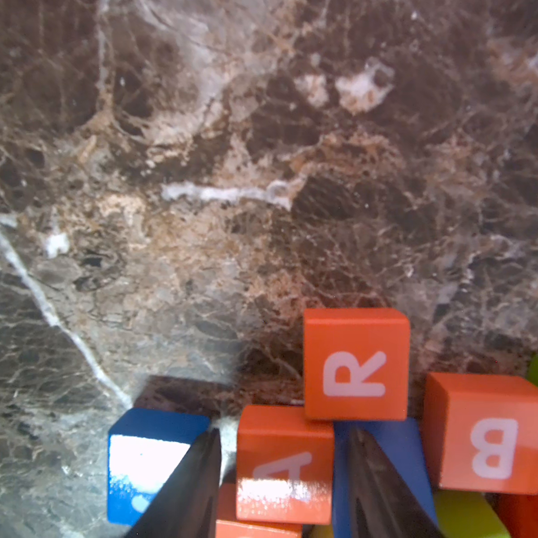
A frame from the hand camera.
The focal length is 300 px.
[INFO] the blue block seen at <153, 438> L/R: left
